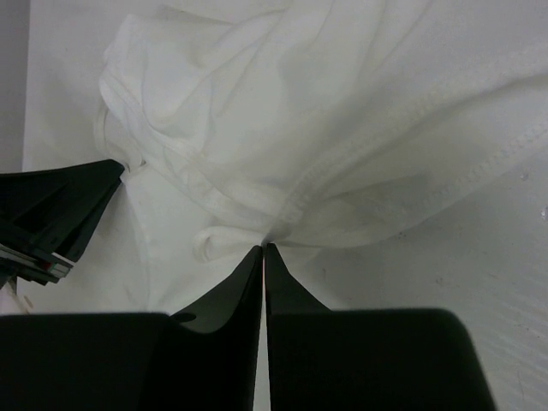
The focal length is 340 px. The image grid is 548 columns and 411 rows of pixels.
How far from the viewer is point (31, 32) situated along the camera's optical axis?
14.15 inches

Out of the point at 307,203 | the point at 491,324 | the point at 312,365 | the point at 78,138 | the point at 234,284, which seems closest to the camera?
the point at 312,365

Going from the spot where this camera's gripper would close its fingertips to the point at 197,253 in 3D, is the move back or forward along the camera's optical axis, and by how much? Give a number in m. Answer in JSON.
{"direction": "forward", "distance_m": 0.056}

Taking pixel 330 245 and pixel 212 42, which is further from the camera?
pixel 212 42

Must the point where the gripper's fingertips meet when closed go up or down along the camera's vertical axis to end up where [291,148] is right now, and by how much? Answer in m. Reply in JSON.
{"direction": "up", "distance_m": 0.046}

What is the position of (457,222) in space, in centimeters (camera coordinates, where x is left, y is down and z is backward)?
(-6.8, 0.5, -12.5)

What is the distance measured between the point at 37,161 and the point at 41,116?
5.2cm

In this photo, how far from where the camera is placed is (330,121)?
5.49 inches

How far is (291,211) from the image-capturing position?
0.498 feet

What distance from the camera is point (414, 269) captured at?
0.14 metres

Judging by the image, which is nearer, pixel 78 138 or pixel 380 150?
pixel 380 150

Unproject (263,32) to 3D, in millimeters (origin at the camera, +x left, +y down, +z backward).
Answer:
(6, -86, -163)

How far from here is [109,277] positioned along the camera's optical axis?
29.5 centimetres

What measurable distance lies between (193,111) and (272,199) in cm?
6.7

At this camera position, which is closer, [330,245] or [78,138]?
[330,245]

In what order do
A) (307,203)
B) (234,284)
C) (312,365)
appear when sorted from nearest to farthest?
(312,365) → (234,284) → (307,203)

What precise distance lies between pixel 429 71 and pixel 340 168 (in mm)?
47

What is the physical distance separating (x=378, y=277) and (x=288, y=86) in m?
0.09

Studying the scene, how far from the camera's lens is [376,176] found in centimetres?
13.6

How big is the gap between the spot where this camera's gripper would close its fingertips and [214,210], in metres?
0.05

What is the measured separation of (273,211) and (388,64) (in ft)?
0.25

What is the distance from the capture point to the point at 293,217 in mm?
153

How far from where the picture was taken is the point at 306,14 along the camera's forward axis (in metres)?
0.14

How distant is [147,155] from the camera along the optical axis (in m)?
0.22

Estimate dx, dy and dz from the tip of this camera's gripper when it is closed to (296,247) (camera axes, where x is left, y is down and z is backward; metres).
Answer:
(-0.015, 0.000, -0.018)

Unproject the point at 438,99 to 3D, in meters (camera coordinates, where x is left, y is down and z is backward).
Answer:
(-0.058, -0.038, -0.118)

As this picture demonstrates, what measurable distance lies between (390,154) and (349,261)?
0.05 m
